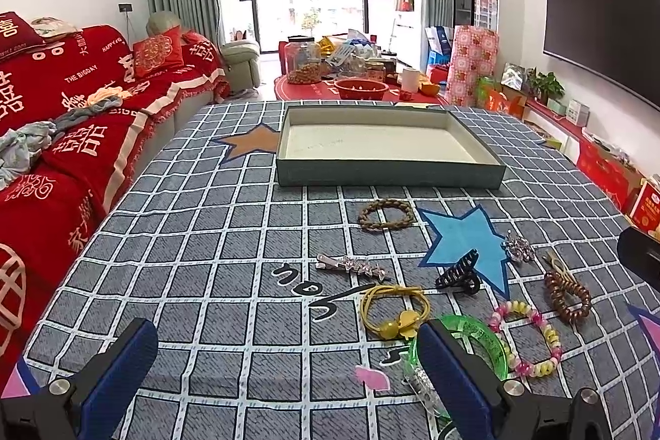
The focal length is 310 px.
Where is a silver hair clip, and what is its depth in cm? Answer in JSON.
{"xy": [345, 263], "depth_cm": 25.1}
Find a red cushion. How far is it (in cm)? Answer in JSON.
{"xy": [160, 51], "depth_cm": 186.6}
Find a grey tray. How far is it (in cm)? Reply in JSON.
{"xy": [328, 144], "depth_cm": 43.7}
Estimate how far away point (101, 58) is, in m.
1.56
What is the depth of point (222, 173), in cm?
39.8
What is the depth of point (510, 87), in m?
1.90
